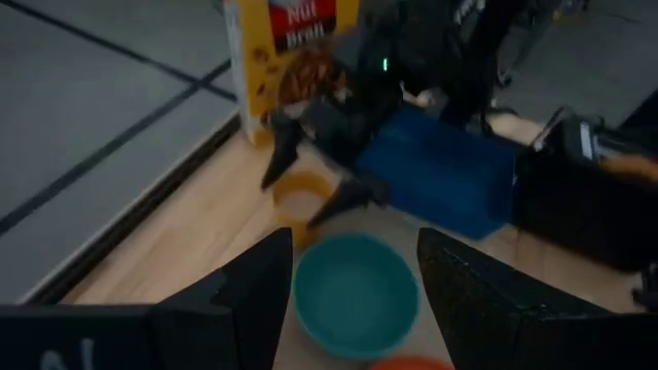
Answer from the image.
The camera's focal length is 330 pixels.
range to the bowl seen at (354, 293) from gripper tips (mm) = 354
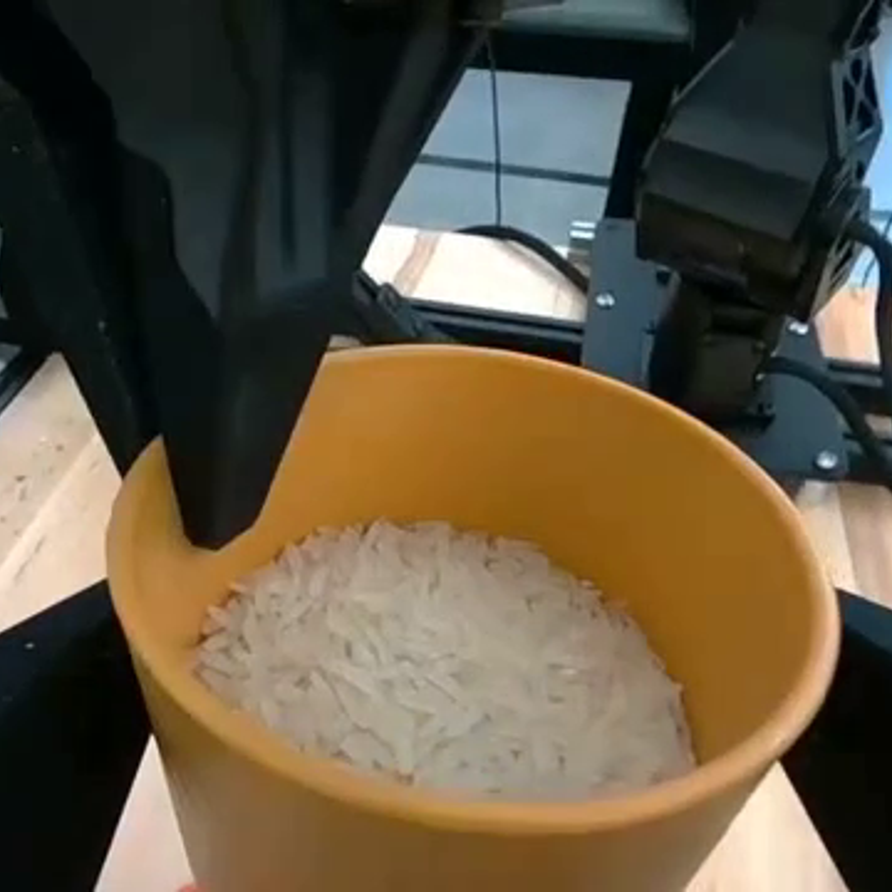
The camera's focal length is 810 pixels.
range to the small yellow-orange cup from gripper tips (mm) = 8
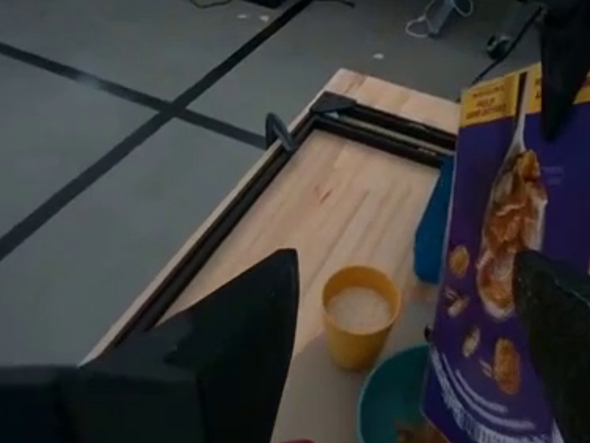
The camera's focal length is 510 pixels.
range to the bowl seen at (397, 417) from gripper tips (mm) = 437
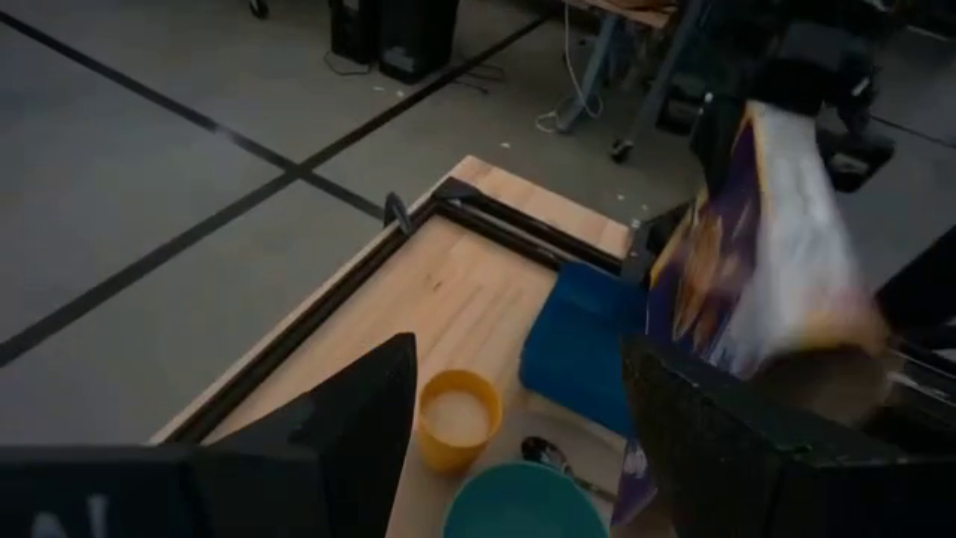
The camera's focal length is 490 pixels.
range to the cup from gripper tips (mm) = 379
